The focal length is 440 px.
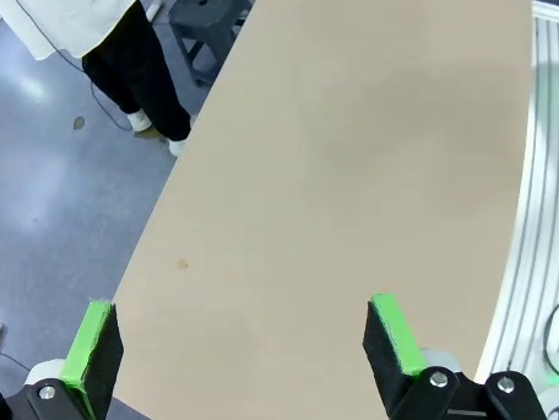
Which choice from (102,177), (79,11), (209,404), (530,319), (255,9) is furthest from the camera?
(102,177)

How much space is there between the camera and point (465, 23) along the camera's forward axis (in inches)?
30.50

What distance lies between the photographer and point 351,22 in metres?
0.837

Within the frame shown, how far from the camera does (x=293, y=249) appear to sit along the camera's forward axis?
70.1 centimetres

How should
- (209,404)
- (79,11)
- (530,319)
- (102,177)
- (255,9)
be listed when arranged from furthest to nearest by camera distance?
(102,177) > (79,11) > (255,9) > (530,319) > (209,404)

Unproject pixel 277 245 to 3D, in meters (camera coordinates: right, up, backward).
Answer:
(-0.003, -0.056, -0.711)

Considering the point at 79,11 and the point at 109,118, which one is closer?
the point at 79,11

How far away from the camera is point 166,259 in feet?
2.453

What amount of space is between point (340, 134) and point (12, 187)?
2079 millimetres

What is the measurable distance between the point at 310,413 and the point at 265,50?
67.4 cm

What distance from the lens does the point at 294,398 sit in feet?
2.024

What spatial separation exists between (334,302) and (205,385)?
0.779ft

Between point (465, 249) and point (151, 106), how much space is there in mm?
1239

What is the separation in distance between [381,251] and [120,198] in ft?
5.017

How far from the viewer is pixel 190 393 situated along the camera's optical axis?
652mm

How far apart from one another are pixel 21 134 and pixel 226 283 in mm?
2172

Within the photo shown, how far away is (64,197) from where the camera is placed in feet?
6.586

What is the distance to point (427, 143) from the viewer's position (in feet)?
2.332

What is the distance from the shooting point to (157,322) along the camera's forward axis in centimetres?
70.9

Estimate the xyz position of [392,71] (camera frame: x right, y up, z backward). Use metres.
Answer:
(0.212, 0.250, -0.774)

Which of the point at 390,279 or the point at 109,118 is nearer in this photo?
the point at 390,279

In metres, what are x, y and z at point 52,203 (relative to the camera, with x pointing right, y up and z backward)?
(-1.128, 0.024, -2.013)

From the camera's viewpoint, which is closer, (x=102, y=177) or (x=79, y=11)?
(x=79, y=11)
